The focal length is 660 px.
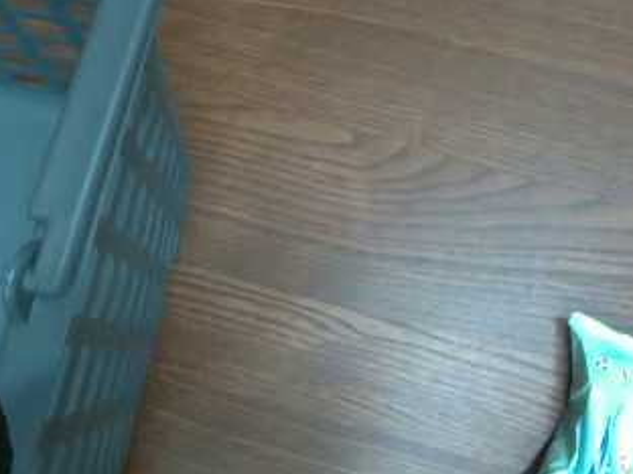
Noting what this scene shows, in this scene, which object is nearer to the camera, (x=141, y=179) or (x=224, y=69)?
(x=141, y=179)

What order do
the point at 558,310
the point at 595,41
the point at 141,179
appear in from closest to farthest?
the point at 141,179 → the point at 558,310 → the point at 595,41

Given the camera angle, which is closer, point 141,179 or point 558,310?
point 141,179

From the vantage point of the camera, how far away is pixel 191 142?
472 mm

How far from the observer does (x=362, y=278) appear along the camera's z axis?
0.450 m

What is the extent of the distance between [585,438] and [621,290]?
107 millimetres

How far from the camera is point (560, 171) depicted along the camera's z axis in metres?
0.461

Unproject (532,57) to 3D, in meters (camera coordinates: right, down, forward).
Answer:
(0.161, -0.134, 0.478)

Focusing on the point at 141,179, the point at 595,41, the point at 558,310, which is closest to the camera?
the point at 141,179

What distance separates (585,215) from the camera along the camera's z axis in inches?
17.90

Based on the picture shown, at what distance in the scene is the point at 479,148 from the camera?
46.6 cm

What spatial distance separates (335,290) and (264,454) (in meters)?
0.114

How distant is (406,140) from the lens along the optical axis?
0.468 metres

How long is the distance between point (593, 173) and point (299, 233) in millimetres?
214

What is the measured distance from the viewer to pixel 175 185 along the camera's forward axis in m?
0.391

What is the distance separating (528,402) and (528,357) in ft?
0.094

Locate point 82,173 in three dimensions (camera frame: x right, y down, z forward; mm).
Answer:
(-63, -17, 179)

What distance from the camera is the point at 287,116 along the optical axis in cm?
47.4

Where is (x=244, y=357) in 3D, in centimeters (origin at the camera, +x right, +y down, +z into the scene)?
(-4.7, 7.9, 44.2)

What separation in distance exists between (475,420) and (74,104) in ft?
1.113

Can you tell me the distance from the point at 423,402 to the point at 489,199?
14.6cm

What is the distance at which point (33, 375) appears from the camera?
0.184m

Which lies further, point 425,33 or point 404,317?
point 425,33
